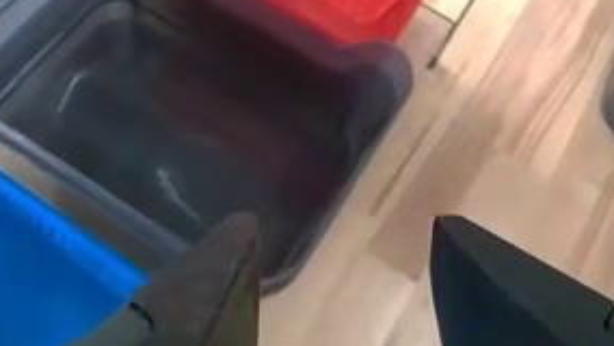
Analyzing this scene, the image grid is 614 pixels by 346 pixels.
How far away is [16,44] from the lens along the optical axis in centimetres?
38.1

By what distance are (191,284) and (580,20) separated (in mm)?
541

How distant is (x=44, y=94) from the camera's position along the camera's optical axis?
0.417 meters

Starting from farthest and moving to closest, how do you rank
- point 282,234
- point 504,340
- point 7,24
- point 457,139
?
point 457,139 > point 282,234 > point 7,24 > point 504,340

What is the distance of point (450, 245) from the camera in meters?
0.095

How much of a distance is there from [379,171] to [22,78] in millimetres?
231

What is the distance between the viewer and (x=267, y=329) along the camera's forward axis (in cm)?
41.7

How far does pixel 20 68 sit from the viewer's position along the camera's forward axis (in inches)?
15.70

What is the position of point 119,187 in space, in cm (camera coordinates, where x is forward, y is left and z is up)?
(41.4, 11.1, -0.8)

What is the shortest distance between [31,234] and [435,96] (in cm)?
28.6

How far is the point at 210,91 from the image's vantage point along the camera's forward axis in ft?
1.476

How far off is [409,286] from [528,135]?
0.484 feet

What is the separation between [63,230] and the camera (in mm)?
323

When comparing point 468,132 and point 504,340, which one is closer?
point 504,340

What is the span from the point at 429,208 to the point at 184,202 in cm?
16.0

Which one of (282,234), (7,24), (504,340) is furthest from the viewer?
(282,234)

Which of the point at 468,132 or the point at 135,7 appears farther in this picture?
the point at 468,132

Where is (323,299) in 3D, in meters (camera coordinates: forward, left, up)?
(0.429, -0.009, -0.076)

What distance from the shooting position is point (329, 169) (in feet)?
1.462

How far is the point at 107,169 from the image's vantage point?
1.366 feet

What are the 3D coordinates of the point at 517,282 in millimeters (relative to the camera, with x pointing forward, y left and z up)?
(82, -24, -12)

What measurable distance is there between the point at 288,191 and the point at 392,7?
13.0 centimetres

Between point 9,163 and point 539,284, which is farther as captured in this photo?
point 9,163
